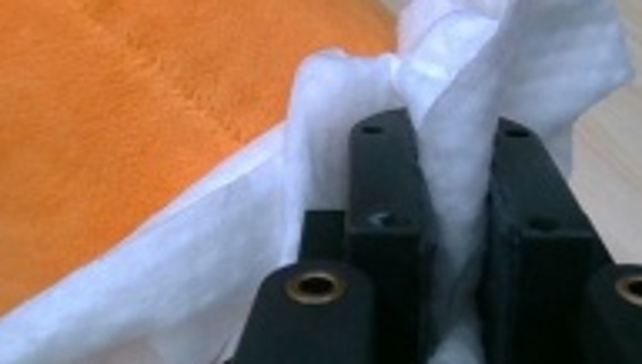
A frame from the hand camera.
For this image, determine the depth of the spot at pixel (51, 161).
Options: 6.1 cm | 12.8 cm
12.8 cm
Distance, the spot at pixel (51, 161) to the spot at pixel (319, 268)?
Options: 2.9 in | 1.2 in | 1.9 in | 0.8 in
2.9 in
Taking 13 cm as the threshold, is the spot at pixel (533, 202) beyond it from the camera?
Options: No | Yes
No
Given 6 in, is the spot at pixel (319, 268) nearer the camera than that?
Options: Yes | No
Yes
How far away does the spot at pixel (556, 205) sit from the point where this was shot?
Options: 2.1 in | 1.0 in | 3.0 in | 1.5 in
3.0 in
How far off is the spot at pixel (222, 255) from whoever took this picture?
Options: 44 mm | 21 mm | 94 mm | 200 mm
94 mm
